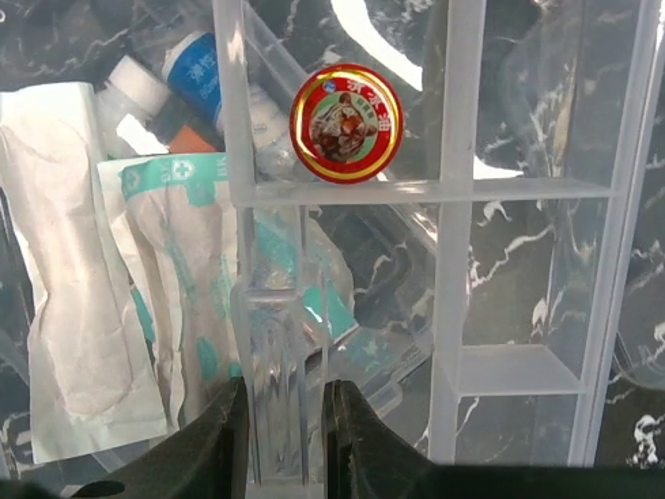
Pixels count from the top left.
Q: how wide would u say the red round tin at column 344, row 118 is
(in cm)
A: Width-wise, the red round tin at column 344, row 118 comes in at 2.7 cm.
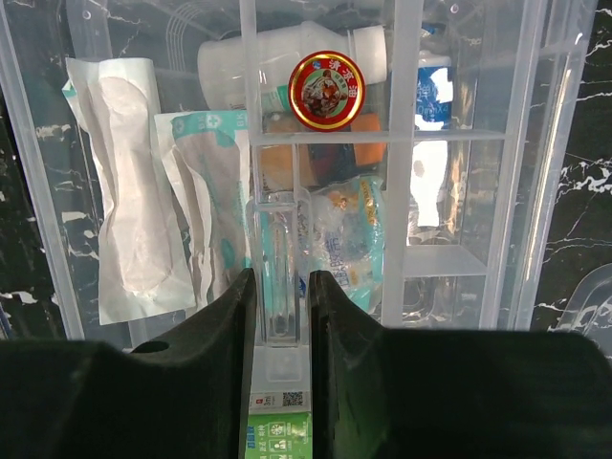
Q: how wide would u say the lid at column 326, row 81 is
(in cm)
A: Width-wise, the lid at column 326, row 81 comes in at 2.4 cm.
